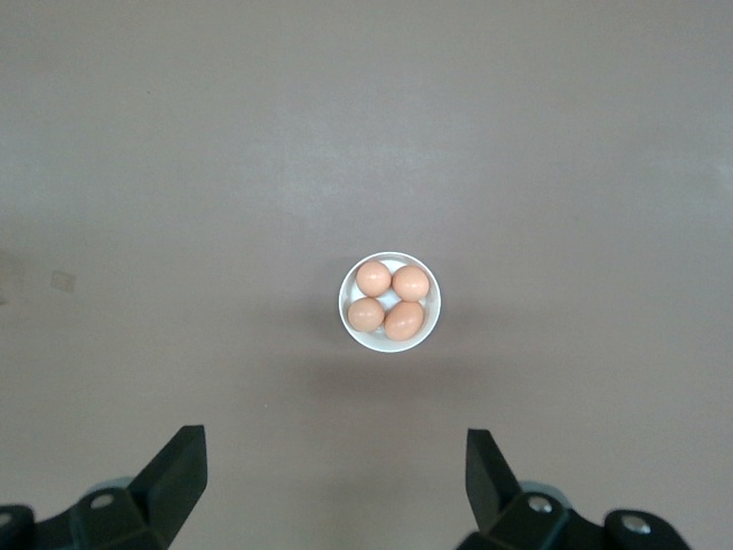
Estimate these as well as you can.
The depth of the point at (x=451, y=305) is 56.5 centimetres.
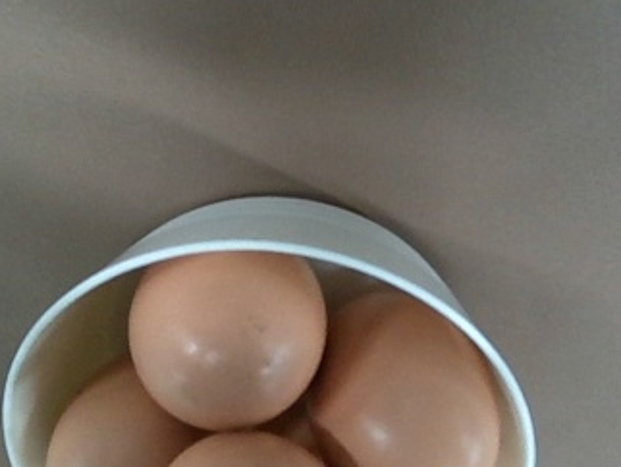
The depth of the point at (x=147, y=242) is 15.8 centimetres.
